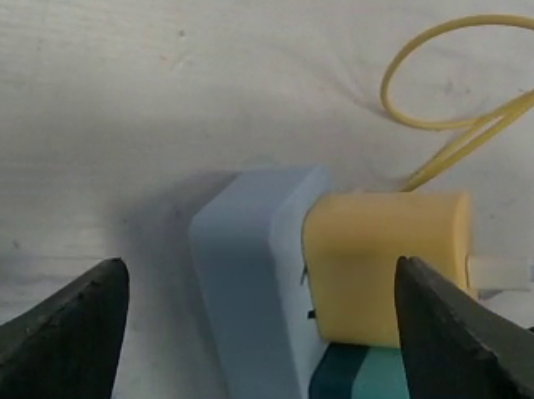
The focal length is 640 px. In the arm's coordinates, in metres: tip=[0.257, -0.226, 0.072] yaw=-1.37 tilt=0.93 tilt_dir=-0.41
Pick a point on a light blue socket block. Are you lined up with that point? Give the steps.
Light blue socket block: at (245, 238)
Going straight down, the gripper lands at: (181, 236)
Gap right in the picture ≈ 0.011 m
Gap up in the picture ≈ 0.001 m
Picture right, in the arm's axes = (cos(yaw), sin(yaw)) = (cos(-1.37), sin(-1.37)) = (0.199, -0.980)
Picture up, in the arm's axes = (-sin(yaw), cos(yaw)) = (0.980, 0.199)
Move = gap right * picture right + gap up * picture up = 0.011 * (0.199, -0.980) + 0.001 * (0.980, 0.199) = (0.003, -0.011) m
New position = tip + move = (0.257, -0.226) + (0.003, -0.011) = (0.260, -0.237) m
Length of the move = sqrt(0.003^2 + (-0.011)^2) = 0.011 m
Lined up (within 0.02 m)? 0.011 < 0.02, so yes
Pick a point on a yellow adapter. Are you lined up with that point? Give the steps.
Yellow adapter: at (355, 232)
Going straight down, the gripper lands at: (181, 236)
Gap right in the picture ≈ 0.036 m
Gap up in the picture ≈ 0.003 m
Picture right, in the arm's axes = (cos(yaw), sin(yaw)) = (cos(-1.37), sin(-1.37)) = (0.199, -0.980)
Picture up, in the arm's axes = (-sin(yaw), cos(yaw)) = (0.980, 0.199)
Move = gap right * picture right + gap up * picture up = 0.036 * (0.199, -0.980) + 0.003 * (0.980, 0.199) = (0.010, -0.035) m
New position = tip + move = (0.257, -0.226) + (0.010, -0.035) = (0.267, -0.261) m
Length of the move = sqrt(0.010^2 + (-0.035)^2) = 0.036 m
Lined up (within 0.02 m)? 0.036 >= 0.02, so no
